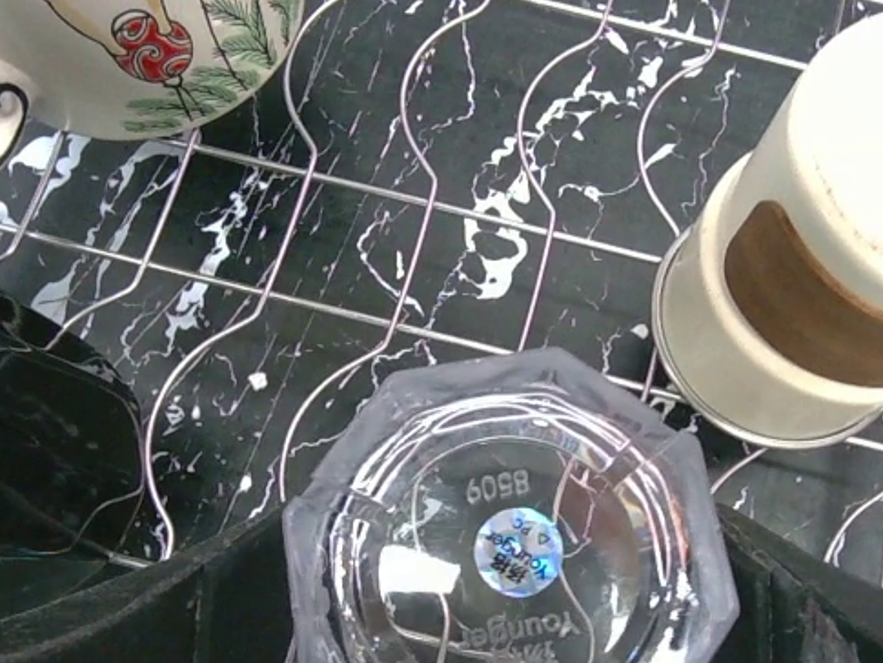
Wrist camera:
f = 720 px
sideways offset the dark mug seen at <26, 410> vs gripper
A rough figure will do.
4 inches to the left
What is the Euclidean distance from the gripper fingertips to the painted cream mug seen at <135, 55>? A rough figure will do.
6 inches
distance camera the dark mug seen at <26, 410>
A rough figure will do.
6 inches
